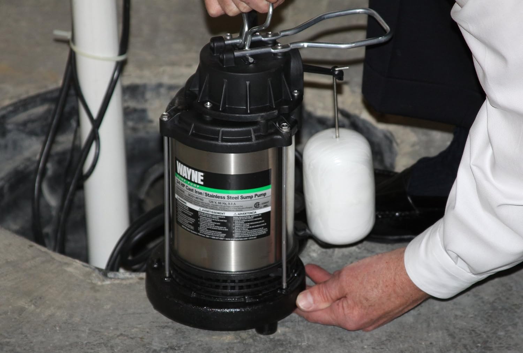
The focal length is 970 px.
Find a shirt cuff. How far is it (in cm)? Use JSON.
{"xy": [436, 265], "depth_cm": 92.5}
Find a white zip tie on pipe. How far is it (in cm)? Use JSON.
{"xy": [81, 52], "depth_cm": 111.0}
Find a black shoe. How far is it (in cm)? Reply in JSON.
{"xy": [402, 211], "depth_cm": 115.0}
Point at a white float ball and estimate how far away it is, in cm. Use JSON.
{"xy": [339, 186], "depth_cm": 98.9}
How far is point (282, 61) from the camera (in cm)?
92.0
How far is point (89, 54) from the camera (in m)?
1.11
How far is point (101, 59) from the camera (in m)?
1.11
